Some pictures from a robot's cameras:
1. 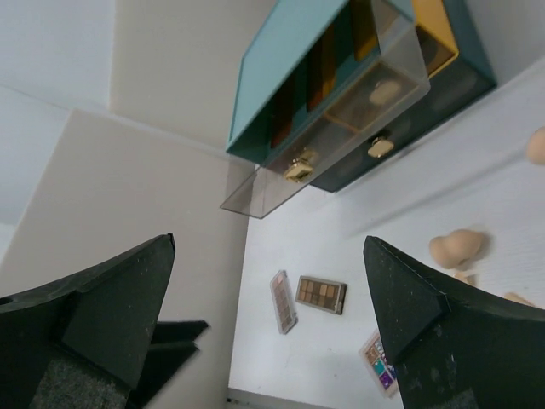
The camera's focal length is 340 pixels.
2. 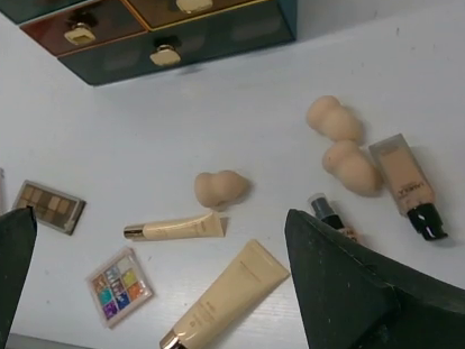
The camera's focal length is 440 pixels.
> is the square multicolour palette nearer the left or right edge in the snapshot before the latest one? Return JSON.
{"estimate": "right"}
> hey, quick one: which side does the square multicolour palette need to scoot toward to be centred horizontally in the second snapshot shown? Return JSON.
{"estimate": "right"}
